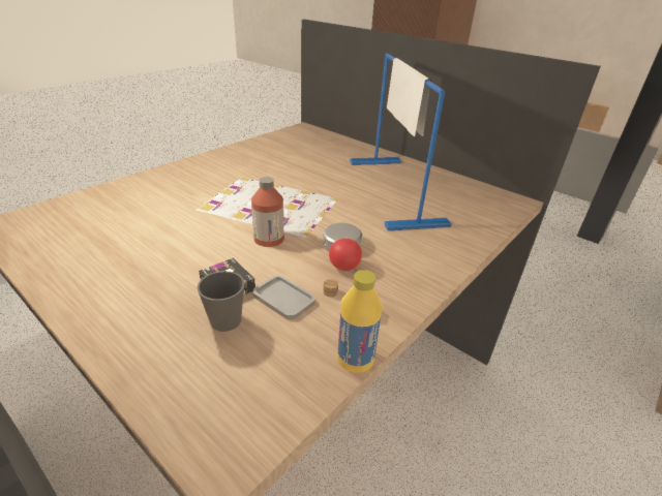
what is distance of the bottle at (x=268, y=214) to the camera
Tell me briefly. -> The camera is 34.4 in from the bottle at (x=268, y=214).
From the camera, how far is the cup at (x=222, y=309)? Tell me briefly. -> Depth: 26.4 in.
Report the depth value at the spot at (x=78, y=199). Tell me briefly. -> 41.5 in or so.
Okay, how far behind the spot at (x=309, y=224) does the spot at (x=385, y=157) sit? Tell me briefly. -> The spot at (x=385, y=157) is farther by 13.1 in.
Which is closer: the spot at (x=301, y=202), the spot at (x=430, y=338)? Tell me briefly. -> The spot at (x=301, y=202) is closer.
